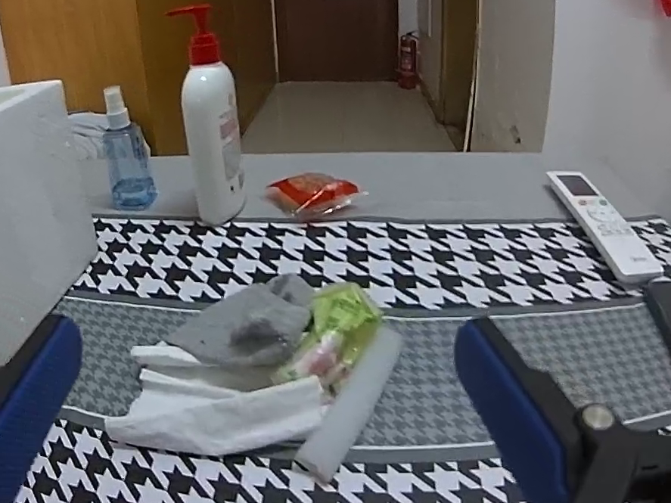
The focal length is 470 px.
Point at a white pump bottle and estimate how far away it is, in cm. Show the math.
Location: (214, 135)
Edges: (195, 3), (225, 223)
Size in the image = sqrt((225 - 195)^2 + (223 - 3)^2) = 222 px
Actual size: about 20.0 cm
Depth = focal length * actual size / size in the image = 470 * 20.0 / 222 = 42.3 cm
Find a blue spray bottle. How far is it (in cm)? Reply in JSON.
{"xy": [127, 157], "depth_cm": 45.2}
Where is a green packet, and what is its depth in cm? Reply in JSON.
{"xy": [339, 327], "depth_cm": 23.9}
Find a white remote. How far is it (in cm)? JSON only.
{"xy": [604, 225], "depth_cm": 32.9}
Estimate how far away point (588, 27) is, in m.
1.023
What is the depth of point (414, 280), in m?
0.332
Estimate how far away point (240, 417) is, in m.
0.213
